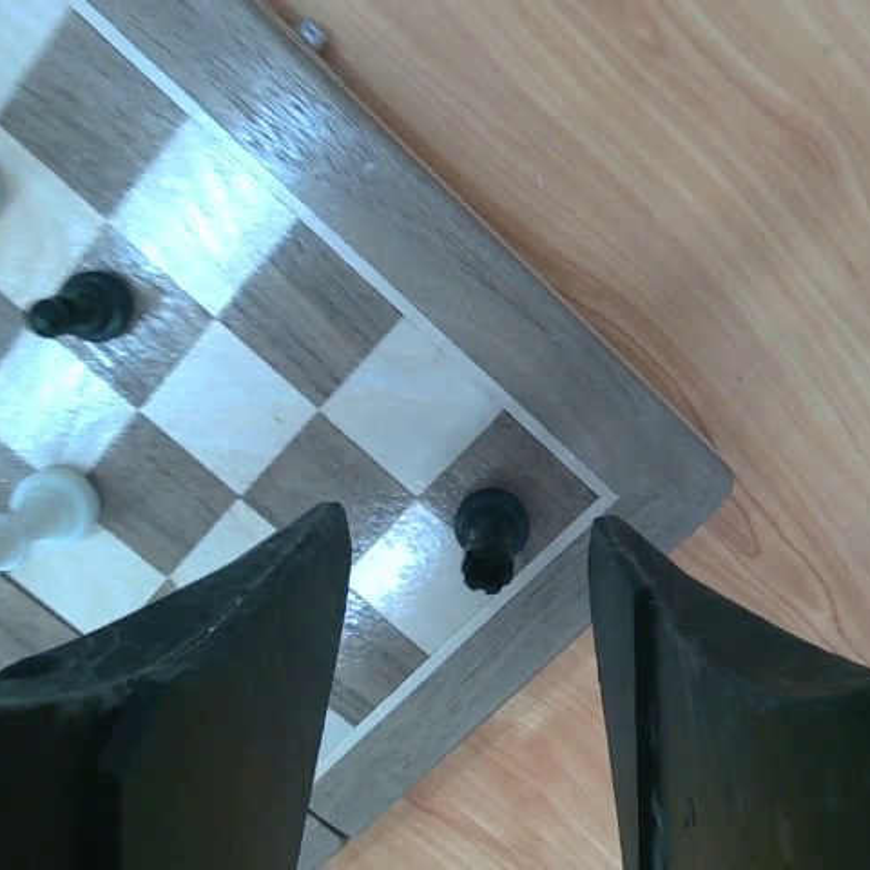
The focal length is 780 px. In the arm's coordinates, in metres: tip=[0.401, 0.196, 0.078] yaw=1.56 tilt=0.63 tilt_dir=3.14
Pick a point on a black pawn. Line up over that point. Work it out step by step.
Black pawn: at (490, 515)
Going straight down, the gripper lands at: (473, 472)
Error right in the picture ≈ 0.004 m
Error up in the picture ≈ -0.008 m
Picture right, in the arm's axes = (cos(yaw), sin(yaw)) = (cos(1.56), sin(1.56)) = (0.011, 1.000)
Picture up, in the arm's axes = (-sin(yaw), cos(yaw)) = (-1.000, 0.011)
Move = error right * picture right + error up * picture up = 0.004 * (0.011, 1.000) + (-0.008) * (-1.000, 0.011) = (0.008, 0.004) m
Target = tip + move = (0.401, 0.196) + (0.008, 0.004) = (0.409, 0.200) m
Distance to move = sqrt(0.008^2 + 0.004^2) = 0.009 m
Lined up already (within 0.02 m)? 0.009 < 0.02, so yes
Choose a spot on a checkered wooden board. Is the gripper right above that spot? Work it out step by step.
Checkered wooden board: at (281, 397)
Going straight down, the gripper lands at: (473, 472)
Error right in the picture ≈ -0.044 m
Error up in the picture ≈ 0.019 m
Picture right, in the arm's axes = (cos(yaw), sin(yaw)) = (cos(1.56), sin(1.56)) = (0.011, 1.000)
Picture up, in the arm's axes = (-sin(yaw), cos(yaw)) = (-1.000, 0.011)
Move = error right * picture right + error up * picture up = -0.044 * (0.011, 1.000) + 0.019 * (-1.000, 0.011) = (-0.019, -0.044) m
Target = tip + move = (0.401, 0.196) + (-0.019, -0.044) = (0.382, 0.152) m
Distance to move = sqrt((-0.019)^2 + (-0.044)^2) = 0.048 m
Lined up (within 0.02 m)? 0.048 >= 0.02, so no
